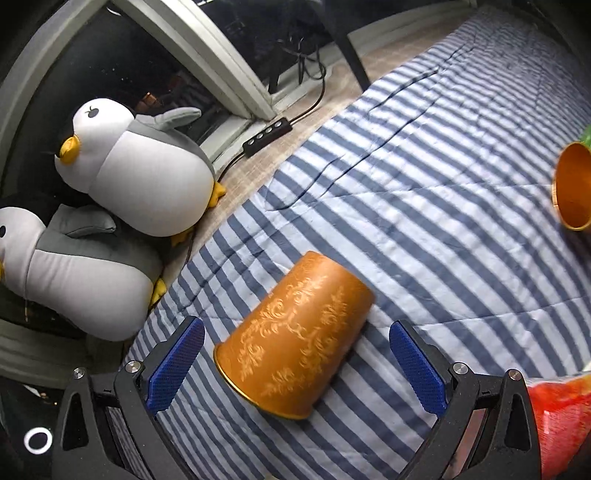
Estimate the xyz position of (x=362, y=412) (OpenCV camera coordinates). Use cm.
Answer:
(4.6, 11.3, 12.6)

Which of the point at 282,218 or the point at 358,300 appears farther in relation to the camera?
the point at 282,218

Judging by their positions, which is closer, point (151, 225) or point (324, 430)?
point (324, 430)

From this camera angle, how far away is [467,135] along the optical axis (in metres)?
0.15

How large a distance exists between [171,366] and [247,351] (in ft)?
0.14

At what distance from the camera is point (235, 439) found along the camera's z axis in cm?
15.3

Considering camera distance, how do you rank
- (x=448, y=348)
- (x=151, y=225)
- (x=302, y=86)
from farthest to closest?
1. (x=302, y=86)
2. (x=151, y=225)
3. (x=448, y=348)

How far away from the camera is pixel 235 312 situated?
192 mm

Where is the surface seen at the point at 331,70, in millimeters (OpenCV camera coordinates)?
(52, -268, 254)

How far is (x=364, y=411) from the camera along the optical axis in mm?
126

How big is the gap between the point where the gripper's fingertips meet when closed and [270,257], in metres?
0.07

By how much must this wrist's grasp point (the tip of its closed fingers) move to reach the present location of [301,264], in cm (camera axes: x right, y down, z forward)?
(0.3, -2.7, 0.0)

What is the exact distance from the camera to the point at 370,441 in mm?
115

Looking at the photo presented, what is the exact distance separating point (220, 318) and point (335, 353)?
0.12 meters

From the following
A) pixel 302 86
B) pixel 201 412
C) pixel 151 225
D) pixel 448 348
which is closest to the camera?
pixel 448 348

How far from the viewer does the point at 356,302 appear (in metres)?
0.12

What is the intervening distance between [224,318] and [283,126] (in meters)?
0.23

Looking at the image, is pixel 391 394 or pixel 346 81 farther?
pixel 346 81

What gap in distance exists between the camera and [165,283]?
0.897 feet

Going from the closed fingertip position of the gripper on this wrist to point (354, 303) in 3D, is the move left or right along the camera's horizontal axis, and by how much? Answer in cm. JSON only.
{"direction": "right", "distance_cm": 3.1}

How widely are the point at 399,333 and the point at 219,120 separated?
35.2 centimetres

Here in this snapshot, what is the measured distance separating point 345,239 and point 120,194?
217 millimetres

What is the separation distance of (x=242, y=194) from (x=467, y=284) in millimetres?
241

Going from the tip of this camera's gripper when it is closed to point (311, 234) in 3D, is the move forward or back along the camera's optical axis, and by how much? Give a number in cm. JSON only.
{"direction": "forward", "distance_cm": 5.4}

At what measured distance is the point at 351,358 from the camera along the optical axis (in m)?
0.14

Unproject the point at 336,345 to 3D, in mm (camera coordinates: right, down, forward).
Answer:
(21, 49, 112)

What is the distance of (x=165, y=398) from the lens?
0.07 metres
